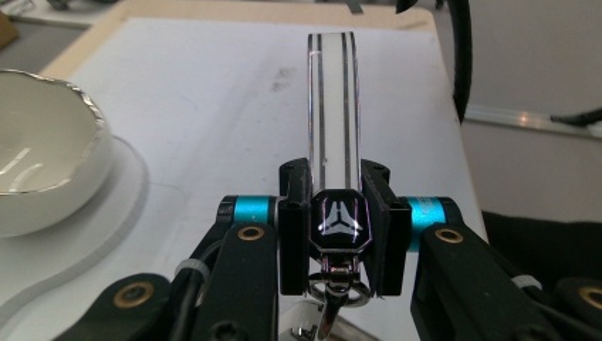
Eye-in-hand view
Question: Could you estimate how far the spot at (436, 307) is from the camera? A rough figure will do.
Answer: About 70 millimetres

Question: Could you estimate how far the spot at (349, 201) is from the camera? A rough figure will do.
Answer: About 94 millimetres

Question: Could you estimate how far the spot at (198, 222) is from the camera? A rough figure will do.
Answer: About 278 millimetres

